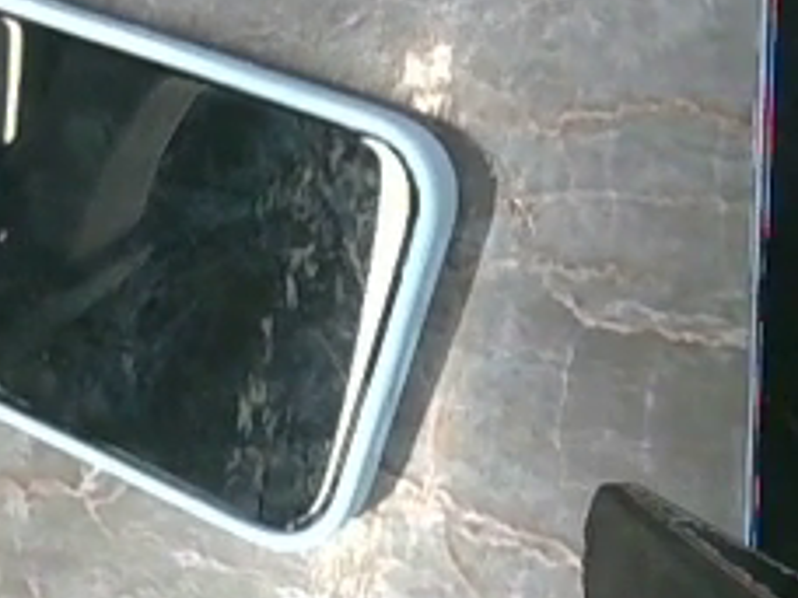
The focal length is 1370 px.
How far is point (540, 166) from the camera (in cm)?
21.3
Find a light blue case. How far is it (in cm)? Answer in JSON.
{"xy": [407, 138], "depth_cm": 21.1}
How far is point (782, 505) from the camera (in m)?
0.195
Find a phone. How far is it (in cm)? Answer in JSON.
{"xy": [120, 236], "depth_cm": 23.7}
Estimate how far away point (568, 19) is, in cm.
20.9
